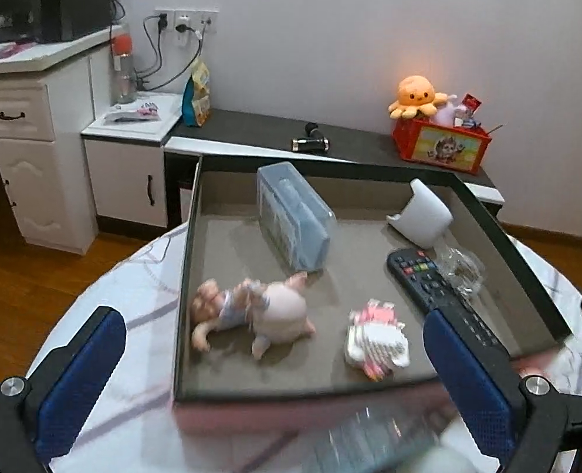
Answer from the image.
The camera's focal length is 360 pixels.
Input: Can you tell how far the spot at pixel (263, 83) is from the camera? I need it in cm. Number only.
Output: 126.6
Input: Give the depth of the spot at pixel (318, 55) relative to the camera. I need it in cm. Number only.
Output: 119.1
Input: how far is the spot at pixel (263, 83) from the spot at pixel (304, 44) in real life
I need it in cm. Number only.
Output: 21.3
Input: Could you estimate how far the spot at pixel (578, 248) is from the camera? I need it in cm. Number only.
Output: 168.3
